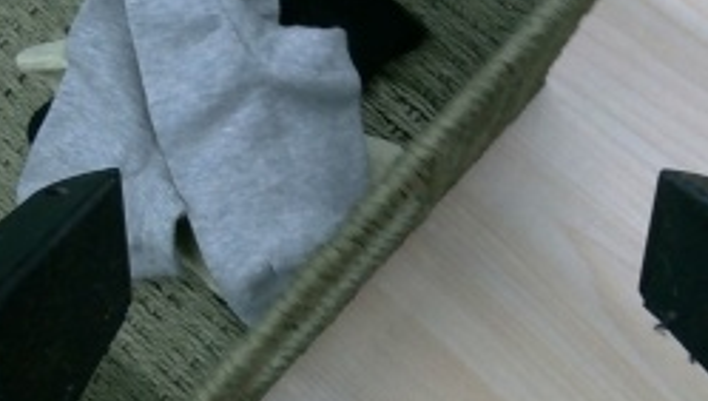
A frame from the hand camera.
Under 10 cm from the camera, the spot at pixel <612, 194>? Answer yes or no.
no
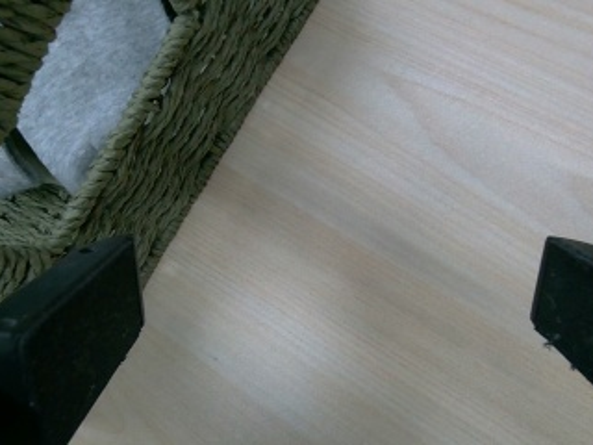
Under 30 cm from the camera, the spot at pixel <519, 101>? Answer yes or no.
yes
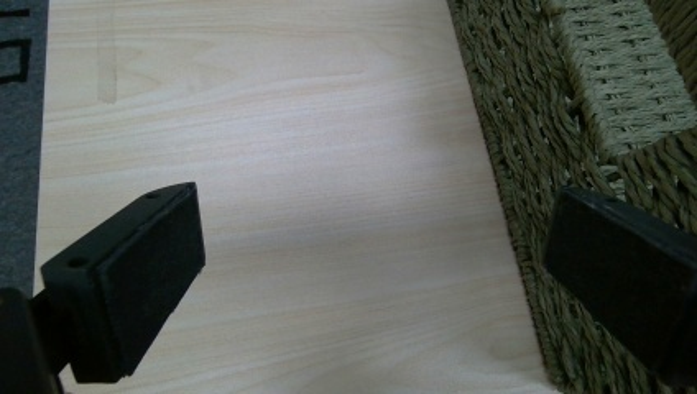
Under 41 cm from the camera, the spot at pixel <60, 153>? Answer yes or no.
yes
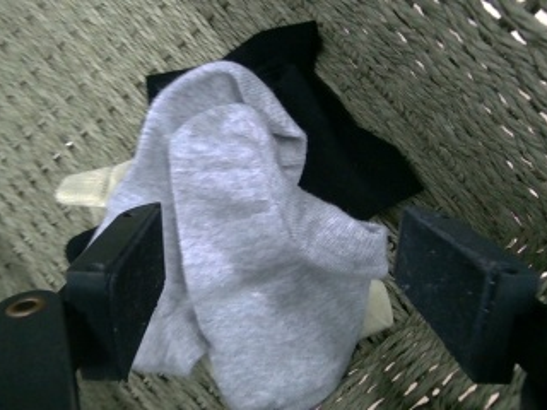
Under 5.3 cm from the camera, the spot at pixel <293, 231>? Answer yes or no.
no
